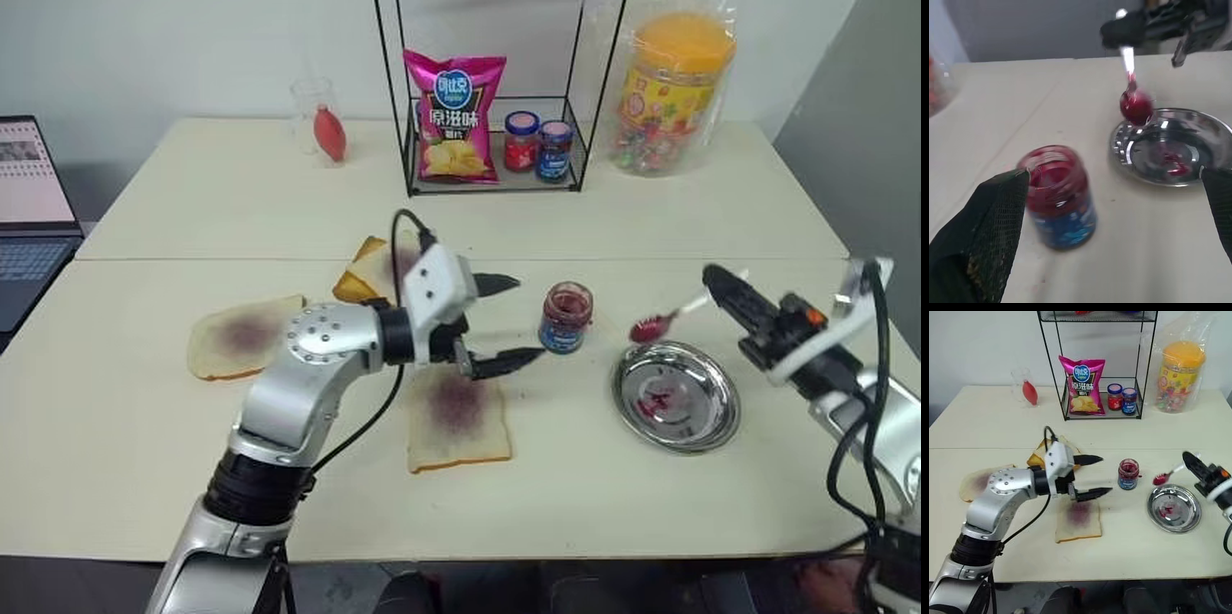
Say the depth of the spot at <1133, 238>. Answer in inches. about 8.6 inches
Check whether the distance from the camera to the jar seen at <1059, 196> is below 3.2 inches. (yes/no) no
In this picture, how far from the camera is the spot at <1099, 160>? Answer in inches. about 12.1 inches
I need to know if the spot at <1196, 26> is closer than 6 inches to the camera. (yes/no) no
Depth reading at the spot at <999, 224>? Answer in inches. about 2.8 inches
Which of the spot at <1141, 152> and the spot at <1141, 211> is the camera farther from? the spot at <1141, 152>
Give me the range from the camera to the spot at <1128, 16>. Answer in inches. about 9.4 inches
